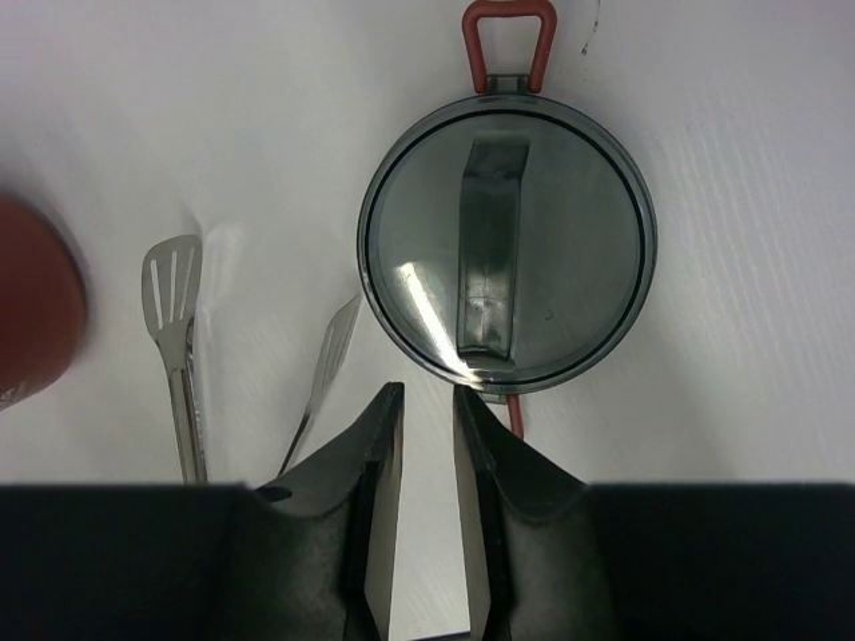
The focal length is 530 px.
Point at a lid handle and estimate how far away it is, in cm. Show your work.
Pixel: (494, 170)
Endpoints: (459, 248), (516, 252)
Size in the image = sqrt((516 - 459)^2 + (252 - 248)^2) = 57 px
True size ≈ 2.3 cm
Depth = focal length * true size / size in the image = 530 * 2.3 / 57 = 21.4 cm
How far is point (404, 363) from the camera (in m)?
0.294
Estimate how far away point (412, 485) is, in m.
0.320
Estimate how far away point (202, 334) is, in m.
0.322
